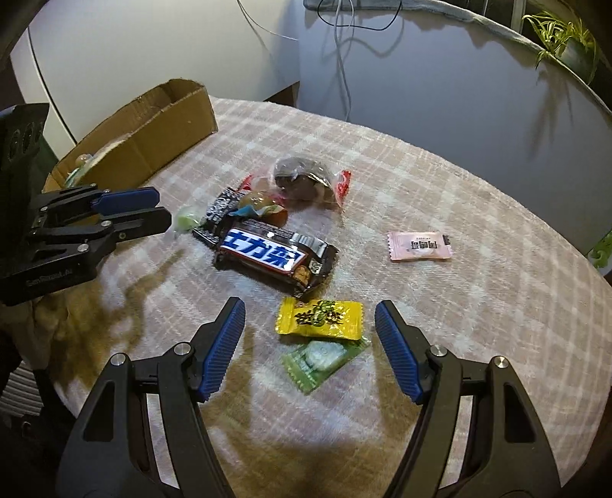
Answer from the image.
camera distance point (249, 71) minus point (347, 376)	35 centimeters
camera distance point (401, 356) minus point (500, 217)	-9 centimeters
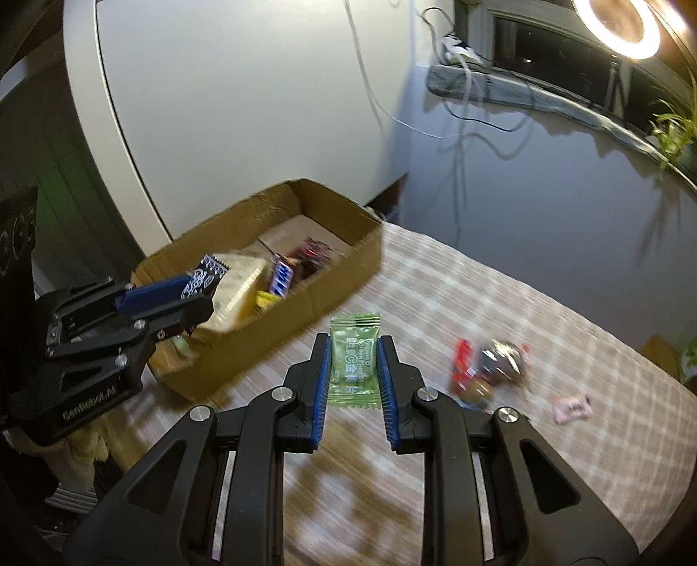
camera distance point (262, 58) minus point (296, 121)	-11 centimeters
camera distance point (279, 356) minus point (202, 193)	-6 centimeters
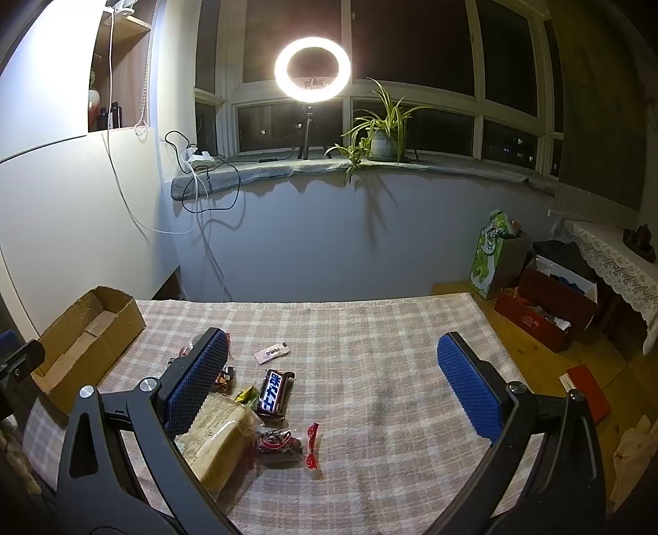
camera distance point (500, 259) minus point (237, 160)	-45 centimeters
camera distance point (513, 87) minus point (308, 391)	89 centimeters
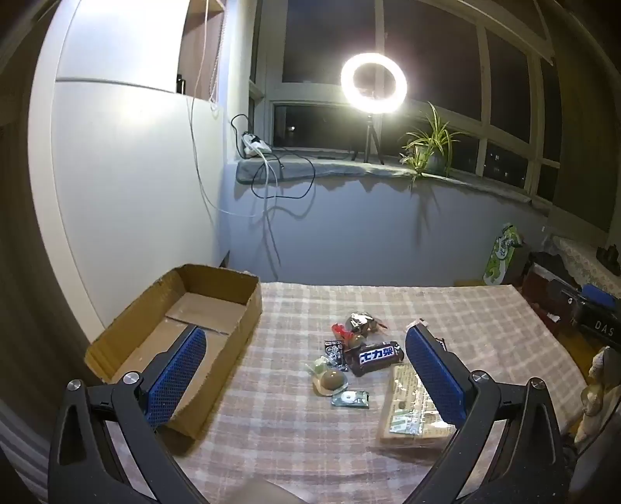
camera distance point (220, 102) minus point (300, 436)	44 centimeters
